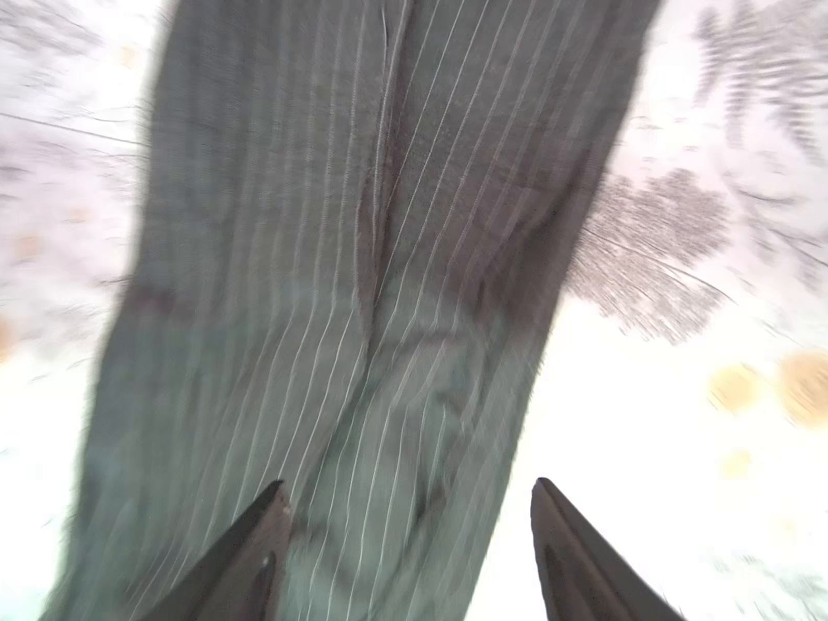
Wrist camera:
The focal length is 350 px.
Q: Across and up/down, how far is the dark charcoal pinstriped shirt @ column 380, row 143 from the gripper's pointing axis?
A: Left by 1.5 centimeters, then up by 7.3 centimeters.
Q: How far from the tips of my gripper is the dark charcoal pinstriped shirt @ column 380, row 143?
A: 17.7 centimeters.
